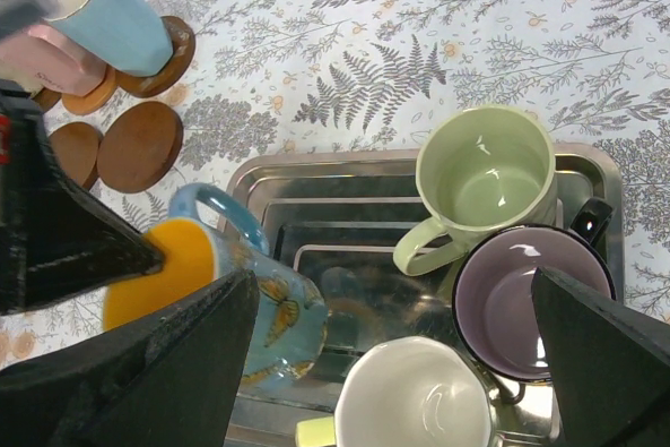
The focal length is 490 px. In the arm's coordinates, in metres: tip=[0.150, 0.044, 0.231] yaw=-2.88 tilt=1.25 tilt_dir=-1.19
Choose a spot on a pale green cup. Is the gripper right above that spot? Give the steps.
Pale green cup: pixel (486, 183)
Where the gripper would land: (480, 337)
Gap right in the image ≈ -0.001 m
Gap up in the image ≈ 0.128 m
Image right, in the arm's axes = (cos(yaw), sin(yaw)) = (cos(-2.88), sin(-2.88)) = (-0.966, -0.259)
Image up, in the arm's axes = (-sin(yaw), cos(yaw)) = (0.259, -0.966)
Move = gap right · image right + gap up · image up = -0.001 · (-0.966, -0.259) + 0.128 · (0.259, -0.966) = (0.034, -0.123) m
Target = tip + move = (0.150, 0.044) + (0.034, -0.123) = (0.184, -0.079) m
Distance to move = √(0.034² + (-0.123)²) = 0.128 m
Lined up (within 0.02 m)? 0.128 ≥ 0.02, so no
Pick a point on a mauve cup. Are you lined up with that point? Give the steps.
Mauve cup: pixel (527, 248)
Where the gripper would land: (480, 337)
Gap right in the image ≈ 0.030 m
Gap up in the image ≈ 0.051 m
Image right, in the arm's axes = (cos(yaw), sin(yaw)) = (cos(-2.88), sin(-2.88)) = (-0.966, -0.259)
Image up, in the arm's axes = (-sin(yaw), cos(yaw)) = (0.259, -0.966)
Move = gap right · image right + gap up · image up = 0.030 · (-0.966, -0.259) + 0.051 · (0.259, -0.966) = (-0.016, -0.057) m
Target = tip + move = (0.150, 0.044) + (-0.016, -0.057) = (0.134, -0.013) m
Distance to move = √((-0.016)² + (-0.057)²) = 0.059 m
Lined up (within 0.02 m)? 0.059 ≥ 0.02, so no
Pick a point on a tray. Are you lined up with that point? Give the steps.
Tray: pixel (333, 203)
Where the gripper would land: (480, 337)
Gap right in the image ≈ -0.138 m
Gap up in the image ≈ 0.132 m
Image right, in the arm's axes = (cos(yaw), sin(yaw)) = (cos(-2.88), sin(-2.88)) = (-0.966, -0.259)
Image up, in the arm's axes = (-sin(yaw), cos(yaw)) = (0.259, -0.966)
Move = gap right · image right + gap up · image up = -0.138 · (-0.966, -0.259) + 0.132 · (0.259, -0.966) = (0.167, -0.092) m
Target = tip + move = (0.150, 0.044) + (0.167, -0.092) = (0.317, -0.048) m
Distance to move = √(0.167² + (-0.092)²) = 0.191 m
Lined up (within 0.02 m)? 0.191 ≥ 0.02, so no
